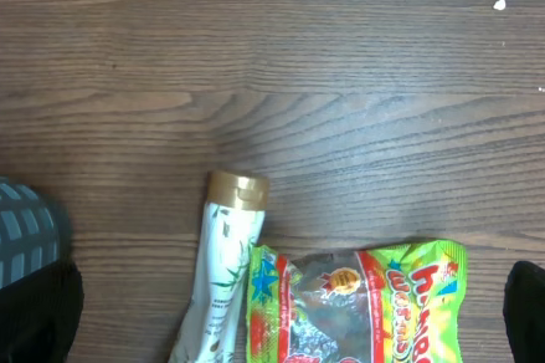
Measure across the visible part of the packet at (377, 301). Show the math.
True span ≈ 17.1 cm
Opposite edges: (247, 301), (461, 301)
Span in the image = 461 - 247 = 214 px
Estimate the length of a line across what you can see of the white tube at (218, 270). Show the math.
True span ≈ 3.9 cm
Opposite edges: (197, 265), (245, 277)
Span in the image = √((245 - 197)² + (277 - 265)²) = 49 px
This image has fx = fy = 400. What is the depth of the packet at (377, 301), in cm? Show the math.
Depth = focal length · true span / span in the image = 400 · 17.1 / 214 = 32.0 cm
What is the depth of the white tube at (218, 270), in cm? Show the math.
Depth = focal length · true span / span in the image = 400 · 3.9 / 49 = 31.8 cm
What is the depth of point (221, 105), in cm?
35.5
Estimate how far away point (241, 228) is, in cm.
30.0
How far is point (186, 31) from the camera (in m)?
0.36
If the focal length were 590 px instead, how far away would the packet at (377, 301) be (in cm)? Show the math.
Depth = focal length · true span / span in the image = 590 · 17.1 / 214 = 47.1 cm
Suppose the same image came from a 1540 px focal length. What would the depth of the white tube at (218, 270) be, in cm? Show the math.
Depth = focal length · true span / span in the image = 1540 · 3.9 / 49 = 122.6 cm
